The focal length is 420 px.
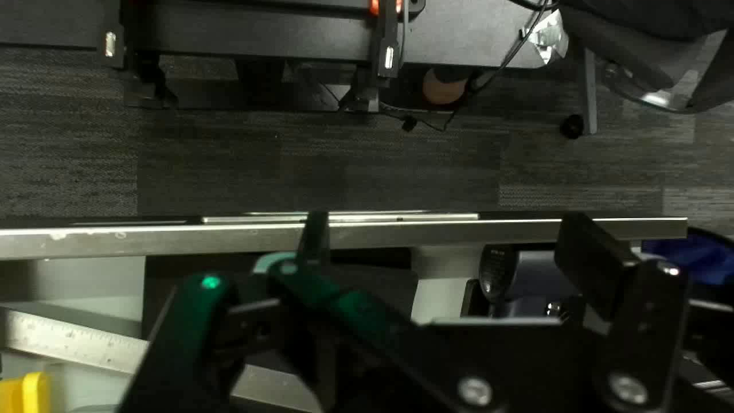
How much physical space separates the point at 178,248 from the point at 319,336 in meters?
0.200

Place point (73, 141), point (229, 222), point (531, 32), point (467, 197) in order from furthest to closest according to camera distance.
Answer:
point (467, 197) → point (73, 141) → point (531, 32) → point (229, 222)

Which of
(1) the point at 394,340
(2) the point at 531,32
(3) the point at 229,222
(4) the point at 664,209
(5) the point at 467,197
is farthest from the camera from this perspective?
(4) the point at 664,209

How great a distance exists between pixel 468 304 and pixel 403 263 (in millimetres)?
87

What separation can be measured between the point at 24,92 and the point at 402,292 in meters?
1.218

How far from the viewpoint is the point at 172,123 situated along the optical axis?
3.773 feet

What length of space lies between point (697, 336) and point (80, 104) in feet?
4.365

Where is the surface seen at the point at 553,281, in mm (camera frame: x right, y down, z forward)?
(152, 61, 349)

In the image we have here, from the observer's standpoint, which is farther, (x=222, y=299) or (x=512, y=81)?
(x=512, y=81)

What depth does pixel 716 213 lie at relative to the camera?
158.7 cm

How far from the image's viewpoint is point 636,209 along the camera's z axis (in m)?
1.506

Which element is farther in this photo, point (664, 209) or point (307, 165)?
point (664, 209)

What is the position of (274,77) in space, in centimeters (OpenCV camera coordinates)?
(-19.7, -27.4, 88.3)

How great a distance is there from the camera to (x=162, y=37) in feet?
1.317

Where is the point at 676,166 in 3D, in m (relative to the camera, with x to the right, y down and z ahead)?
(1.121, -0.151, 1.532)

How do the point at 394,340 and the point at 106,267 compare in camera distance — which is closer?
the point at 394,340

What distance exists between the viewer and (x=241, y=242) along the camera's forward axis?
27.2 centimetres

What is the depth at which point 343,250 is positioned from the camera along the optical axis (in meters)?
0.324

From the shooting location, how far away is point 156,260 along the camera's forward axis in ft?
0.981

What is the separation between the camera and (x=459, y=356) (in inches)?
2.92

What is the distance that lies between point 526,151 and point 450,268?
1.122 metres

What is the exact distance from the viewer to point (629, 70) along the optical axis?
0.947 metres
